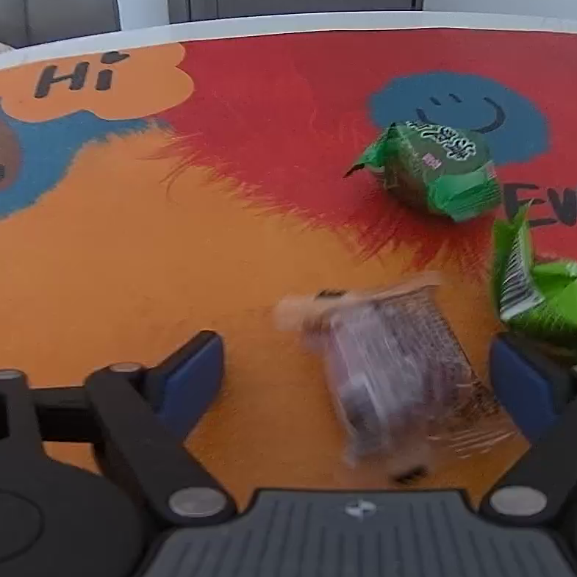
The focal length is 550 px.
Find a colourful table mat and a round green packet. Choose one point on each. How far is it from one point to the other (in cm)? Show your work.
Colourful table mat: at (70, 277), depth ≈ 17.9 cm
Round green packet: at (434, 167), depth ≈ 18.9 cm
Difference across the image ≈ 13.7 cm
Depth difference = 18.9 - 17.9 = 1.0 cm
Total distance = √(difference across the image² + depth difference²) = √(13.7² + 1.0²) = 13.7 cm
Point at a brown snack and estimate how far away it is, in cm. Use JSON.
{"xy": [402, 373], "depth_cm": 13.3}
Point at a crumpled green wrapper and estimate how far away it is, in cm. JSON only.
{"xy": [545, 299], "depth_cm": 14.7}
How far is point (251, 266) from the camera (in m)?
0.192
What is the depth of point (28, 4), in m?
0.636
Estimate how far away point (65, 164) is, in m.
0.226
